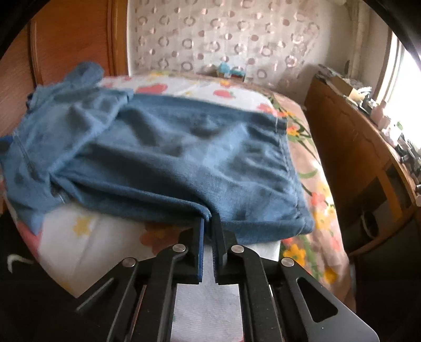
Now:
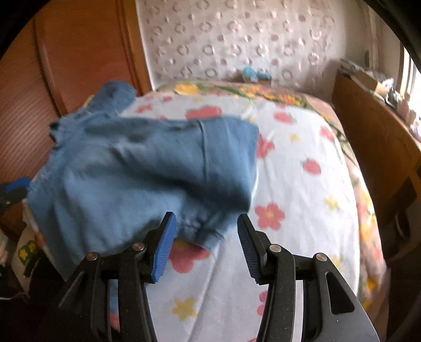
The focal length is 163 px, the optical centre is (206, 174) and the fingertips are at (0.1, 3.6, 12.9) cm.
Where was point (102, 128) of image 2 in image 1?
[66, 95]
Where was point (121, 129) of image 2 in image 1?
[79, 95]
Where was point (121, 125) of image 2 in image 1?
[80, 92]
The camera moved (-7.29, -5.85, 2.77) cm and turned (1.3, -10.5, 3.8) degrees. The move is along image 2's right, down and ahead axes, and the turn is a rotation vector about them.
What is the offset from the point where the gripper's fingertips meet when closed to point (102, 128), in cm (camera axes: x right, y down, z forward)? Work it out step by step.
In image 1: (66, 95)
Lens distortion: too large to triangulate
Depth ~ 25.0 cm
Right of the camera ~ -19.3 cm
Down from the camera ~ -8.5 cm
From the fingertips = (right, down, depth) - fingertips = (-19.3, -8.5, 25.0) - (0.1, 3.6, 12.9) = (-19.4, -12.1, 12.1) cm
Is that point where the fingertips would close? no
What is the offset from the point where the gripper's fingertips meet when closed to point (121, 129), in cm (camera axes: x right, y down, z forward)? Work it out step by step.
In image 1: (79, 95)
Lens distortion: too large to triangulate
Depth ~ 24.0 cm
Right of the camera ~ -14.3 cm
Down from the camera ~ -7.6 cm
From the fingertips = (right, down, depth) - fingertips = (-14.3, -7.6, 24.0) - (0.1, 3.6, 12.9) = (-14.4, -11.2, 11.1) cm
Is that point where the fingertips would close? no
